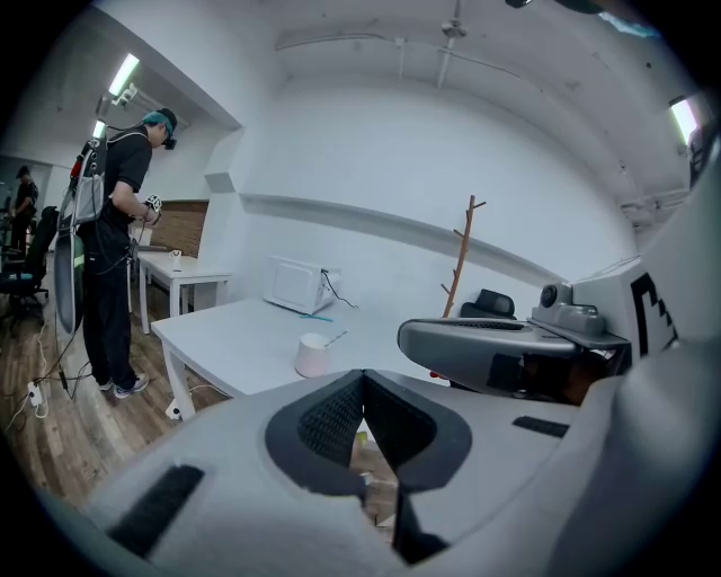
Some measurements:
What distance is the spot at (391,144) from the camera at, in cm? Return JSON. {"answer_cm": 110.2}
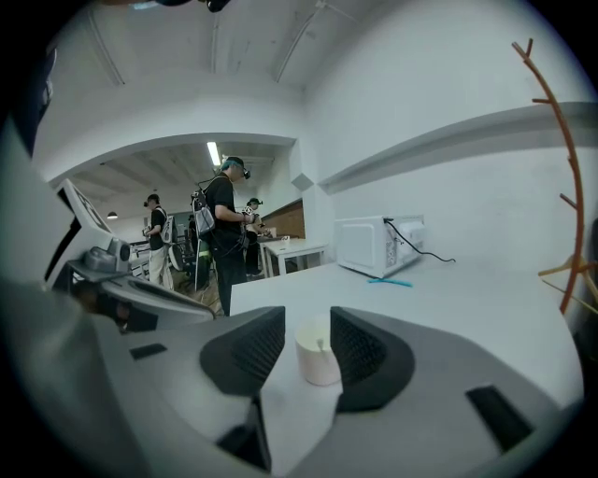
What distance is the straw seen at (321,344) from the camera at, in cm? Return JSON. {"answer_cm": 16.1}
